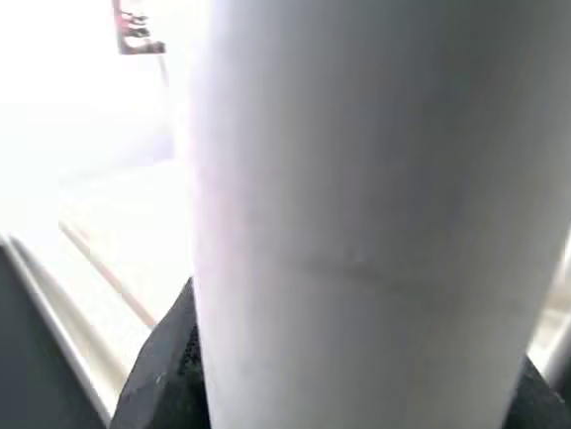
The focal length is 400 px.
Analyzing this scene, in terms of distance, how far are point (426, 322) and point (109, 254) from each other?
30.1 cm

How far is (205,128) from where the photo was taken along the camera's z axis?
5.2cm

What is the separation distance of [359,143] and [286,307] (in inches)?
0.91

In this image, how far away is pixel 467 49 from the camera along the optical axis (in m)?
0.04

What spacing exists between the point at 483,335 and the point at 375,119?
0.111ft

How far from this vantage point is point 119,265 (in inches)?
11.64

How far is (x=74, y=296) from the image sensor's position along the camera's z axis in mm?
261

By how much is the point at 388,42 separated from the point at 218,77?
0.02 m

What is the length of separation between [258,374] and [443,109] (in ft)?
0.14

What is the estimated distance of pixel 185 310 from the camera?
0.07 meters

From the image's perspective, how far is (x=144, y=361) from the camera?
0.07 m

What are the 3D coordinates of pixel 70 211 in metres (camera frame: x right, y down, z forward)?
(-0.199, -0.002, 0.366)

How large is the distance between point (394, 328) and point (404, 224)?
0.047ft

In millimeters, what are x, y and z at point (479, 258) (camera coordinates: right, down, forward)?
(24, 5, 49)

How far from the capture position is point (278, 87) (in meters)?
0.04

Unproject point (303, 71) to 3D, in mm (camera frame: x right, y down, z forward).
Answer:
(2, -15, 43)

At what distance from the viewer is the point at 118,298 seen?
26.1cm

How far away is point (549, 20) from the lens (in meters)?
0.04
